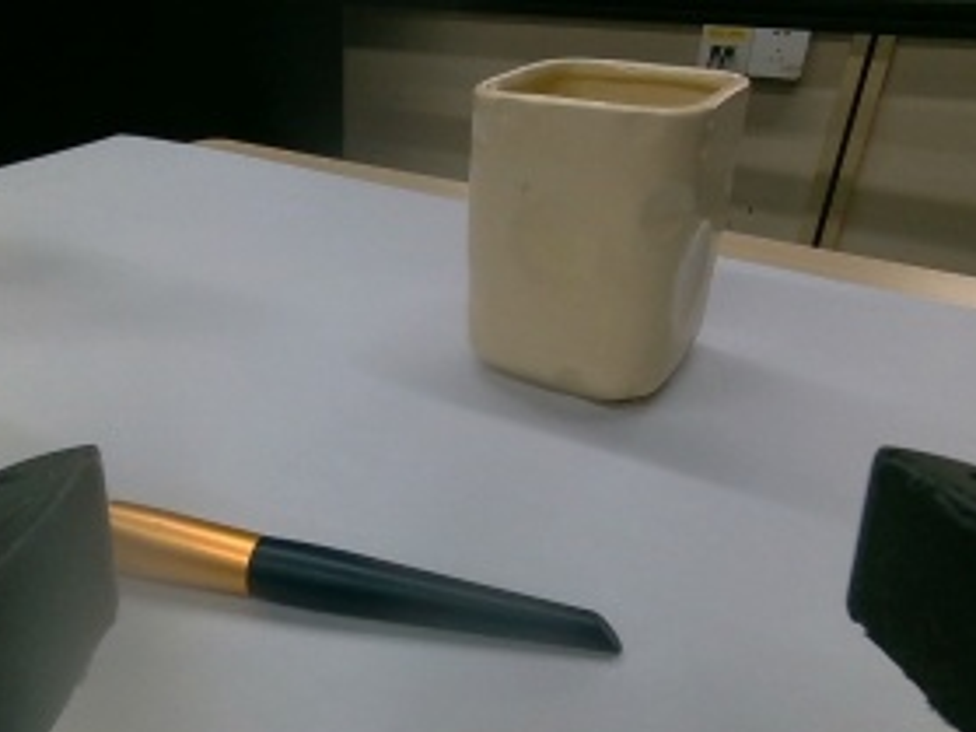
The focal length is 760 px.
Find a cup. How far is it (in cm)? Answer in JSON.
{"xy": [606, 134], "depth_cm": 23.4}
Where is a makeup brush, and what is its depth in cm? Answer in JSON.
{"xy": [180, 551], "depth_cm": 20.8}
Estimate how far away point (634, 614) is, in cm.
20.3
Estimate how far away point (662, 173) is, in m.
0.233
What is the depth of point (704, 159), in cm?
24.1
